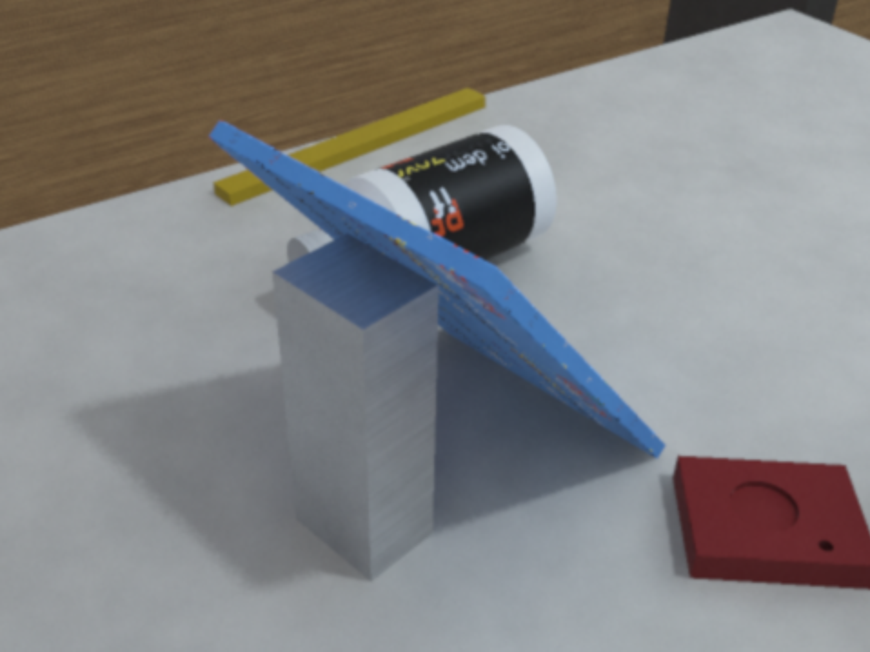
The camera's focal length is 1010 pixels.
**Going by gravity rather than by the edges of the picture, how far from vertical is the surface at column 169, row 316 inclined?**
90 degrees

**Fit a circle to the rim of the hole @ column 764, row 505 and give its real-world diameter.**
0.03 m

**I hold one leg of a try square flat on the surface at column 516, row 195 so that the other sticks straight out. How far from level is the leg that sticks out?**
27 degrees

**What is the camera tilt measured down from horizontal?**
38 degrees

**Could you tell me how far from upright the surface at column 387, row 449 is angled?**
0 degrees

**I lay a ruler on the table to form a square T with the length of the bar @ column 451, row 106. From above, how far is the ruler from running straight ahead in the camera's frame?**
41 degrees

